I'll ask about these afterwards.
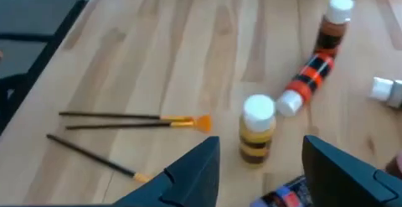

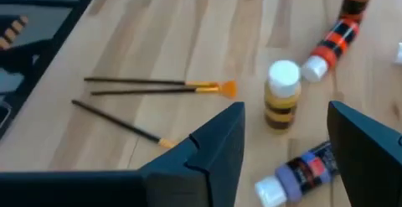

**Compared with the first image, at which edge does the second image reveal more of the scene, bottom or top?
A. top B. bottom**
B

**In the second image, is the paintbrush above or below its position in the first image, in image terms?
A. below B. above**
B

